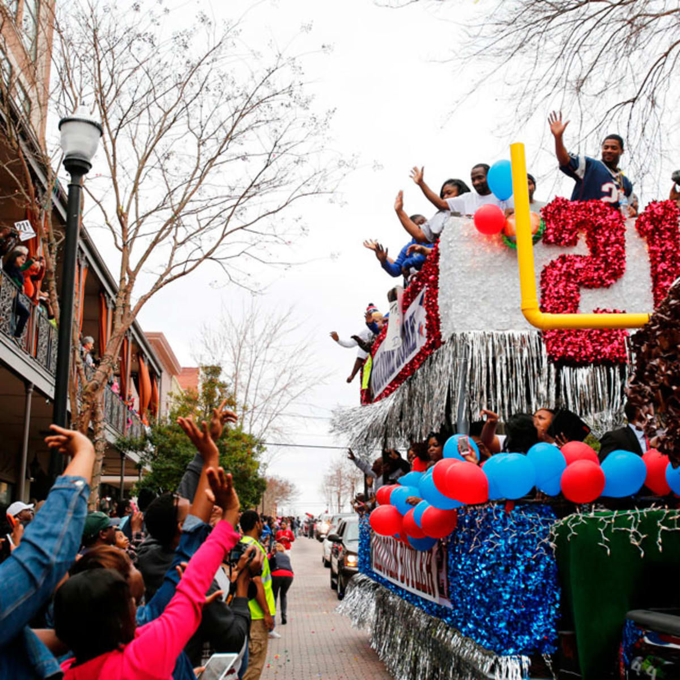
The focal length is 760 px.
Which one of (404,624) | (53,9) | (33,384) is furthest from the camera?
(33,384)

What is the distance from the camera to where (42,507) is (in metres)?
1.97

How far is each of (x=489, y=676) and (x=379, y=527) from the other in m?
2.53

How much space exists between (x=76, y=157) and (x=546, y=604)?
539 cm

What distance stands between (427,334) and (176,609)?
5.03m

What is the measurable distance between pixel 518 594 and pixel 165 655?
3550 millimetres

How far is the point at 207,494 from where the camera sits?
261cm

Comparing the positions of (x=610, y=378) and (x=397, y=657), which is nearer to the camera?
(x=610, y=378)

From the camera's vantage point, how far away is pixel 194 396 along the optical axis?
77.6 ft

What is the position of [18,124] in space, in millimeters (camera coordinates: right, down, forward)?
(-4810, -3225, 11336)

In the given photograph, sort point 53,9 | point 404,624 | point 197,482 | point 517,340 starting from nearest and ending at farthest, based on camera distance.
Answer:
point 197,482 → point 517,340 → point 404,624 → point 53,9

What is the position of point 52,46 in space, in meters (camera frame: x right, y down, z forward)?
(-4.34, -4.44, 11.47)

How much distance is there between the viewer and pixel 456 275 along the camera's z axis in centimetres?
664

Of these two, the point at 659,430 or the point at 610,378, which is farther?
the point at 610,378

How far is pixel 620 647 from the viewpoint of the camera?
4535 mm

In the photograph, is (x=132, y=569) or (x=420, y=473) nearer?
(x=132, y=569)

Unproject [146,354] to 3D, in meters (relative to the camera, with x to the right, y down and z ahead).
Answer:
(-8.81, 0.66, 34.50)

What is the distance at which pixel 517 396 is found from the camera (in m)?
6.61

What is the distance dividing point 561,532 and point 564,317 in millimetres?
1873

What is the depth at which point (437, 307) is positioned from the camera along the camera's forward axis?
6.83 meters

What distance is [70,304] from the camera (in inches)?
259

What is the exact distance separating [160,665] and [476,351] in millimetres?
4649

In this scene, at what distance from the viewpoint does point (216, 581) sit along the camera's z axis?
388cm
